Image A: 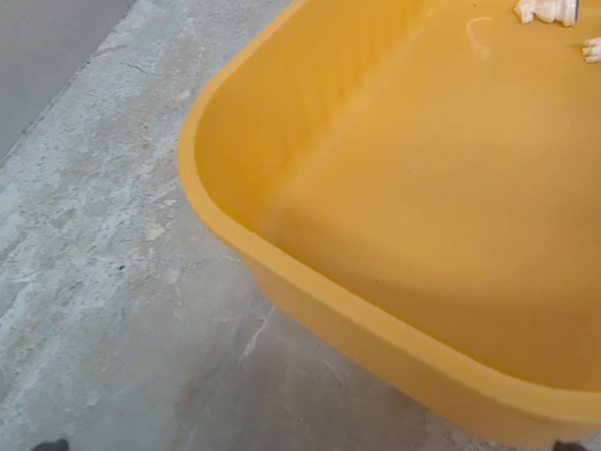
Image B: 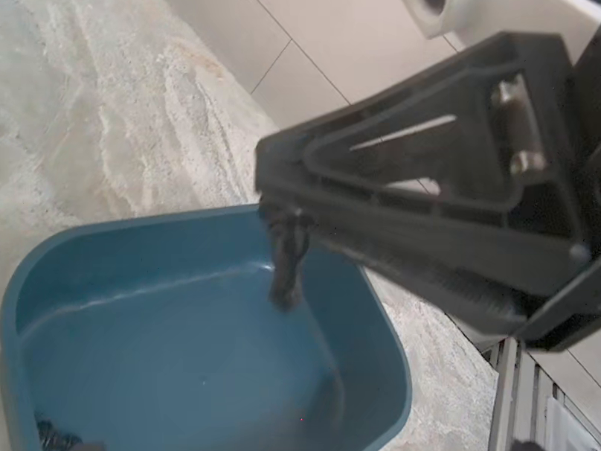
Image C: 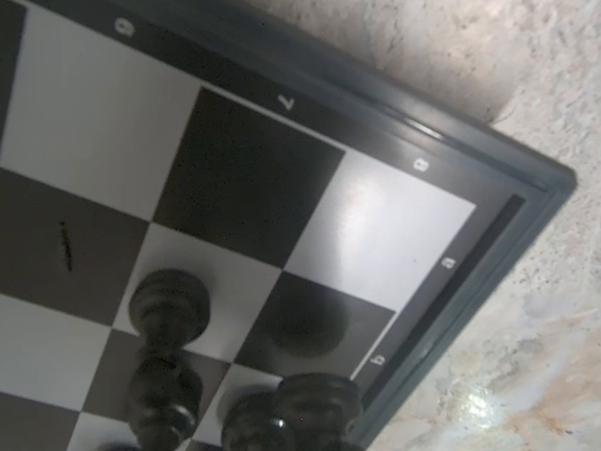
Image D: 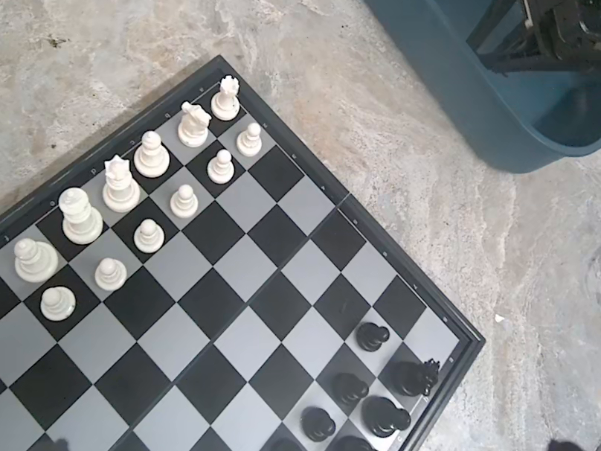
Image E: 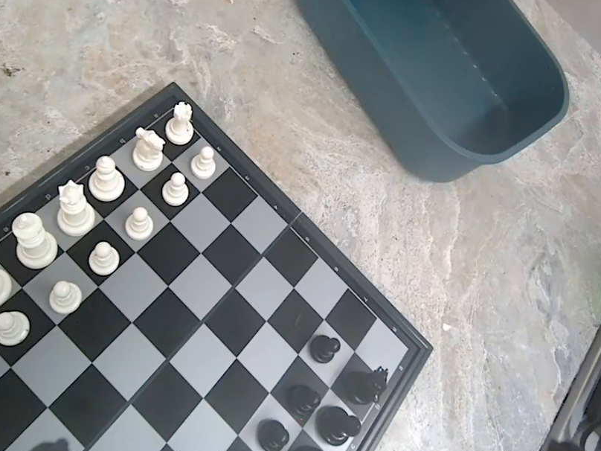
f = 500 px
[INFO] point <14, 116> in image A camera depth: 0.339 m
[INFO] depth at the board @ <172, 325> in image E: 0.298 m
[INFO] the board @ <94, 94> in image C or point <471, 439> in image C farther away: point <471, 439> in image C
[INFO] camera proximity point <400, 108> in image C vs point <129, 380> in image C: point <400, 108> in image C
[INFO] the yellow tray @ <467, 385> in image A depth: 0.106 m
